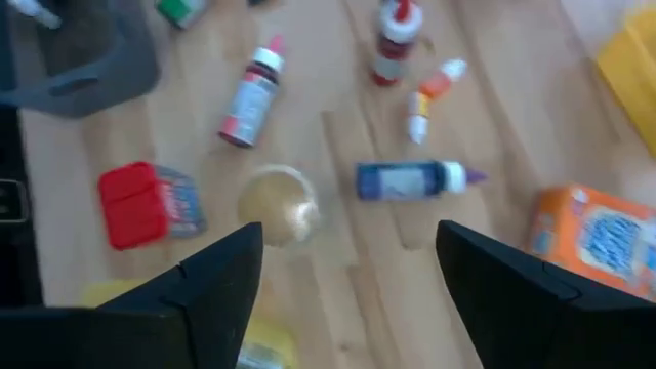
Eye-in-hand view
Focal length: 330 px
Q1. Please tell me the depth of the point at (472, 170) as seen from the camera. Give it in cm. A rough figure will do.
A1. Approx. 31 cm.

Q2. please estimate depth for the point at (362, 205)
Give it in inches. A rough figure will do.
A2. Approx. 13 in.

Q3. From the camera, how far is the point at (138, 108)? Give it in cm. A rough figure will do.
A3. Approx. 36 cm.

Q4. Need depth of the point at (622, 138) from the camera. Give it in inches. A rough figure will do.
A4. Approx. 13 in.

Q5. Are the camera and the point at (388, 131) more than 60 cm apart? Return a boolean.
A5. False

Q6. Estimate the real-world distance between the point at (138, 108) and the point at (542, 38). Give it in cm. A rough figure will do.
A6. Approx. 43 cm.

